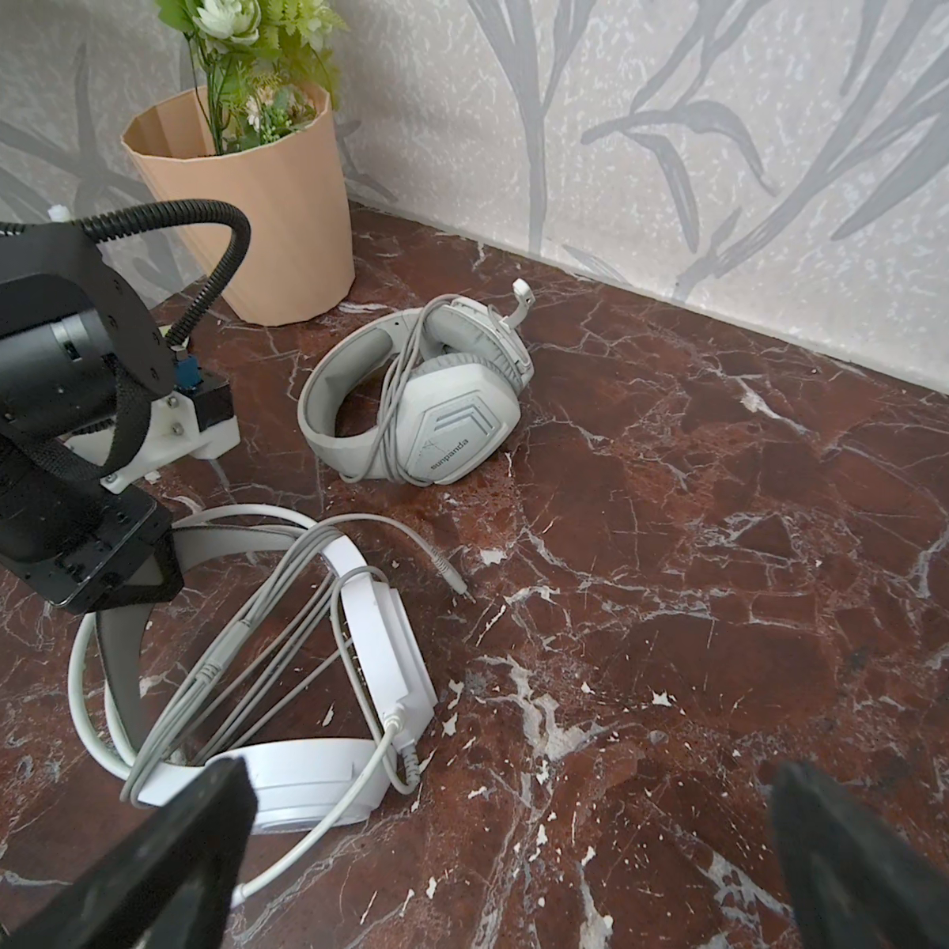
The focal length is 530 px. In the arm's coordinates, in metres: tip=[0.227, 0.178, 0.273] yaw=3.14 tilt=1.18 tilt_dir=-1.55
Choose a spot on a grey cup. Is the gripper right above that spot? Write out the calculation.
Grey cup: pixel (450, 460)
Going straight down, the gripper lands at: (528, 909)
Offset right in the image ≈ -0.051 m
Offset up in the image ≈ 0.268 m
Image right, in the arm's axes = (cos(yaw), sin(yaw)) = (cos(3.14), sin(3.14)) = (-1.000, 0.002)
Image up, in the arm's axes = (-sin(yaw), cos(yaw)) = (-0.002, -1.000)
Move = offset right · image right + offset up · image up = -0.051 · (-1.000, 0.002) + 0.268 · (-0.002, -1.000) = (0.050, -0.268) m
Target = tip + move = (0.227, 0.178) + (0.050, -0.268) = (0.277, -0.090) m
Length of the move = √(0.050² + (-0.268)²) = 0.273 m
Lined up (within 0.02 m)? 0.273 ≥ 0.02, so no
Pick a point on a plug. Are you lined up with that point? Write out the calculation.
Plug: pixel (450, 575)
Going straight down, the gripper lands at: (528, 909)
Offset right in the image ≈ -0.053 m
Offset up in the image ≈ 0.195 m
Image right, in the arm's axes = (cos(yaw), sin(yaw)) = (cos(3.14), sin(3.14)) = (-1.000, 0.002)
Image up, in the arm's axes = (-sin(yaw), cos(yaw)) = (-0.002, -1.000)
Move = offset right · image right + offset up · image up = -0.053 · (-1.000, 0.002) + 0.195 · (-0.002, -1.000) = (0.053, -0.195) m
Target = tip + move = (0.227, 0.178) + (0.053, -0.195) = (0.280, -0.017) m
Length of the move = √(0.053² + (-0.195)²) = 0.202 m
Lined up (within 0.02 m)? 0.202 ≥ 0.02, so no
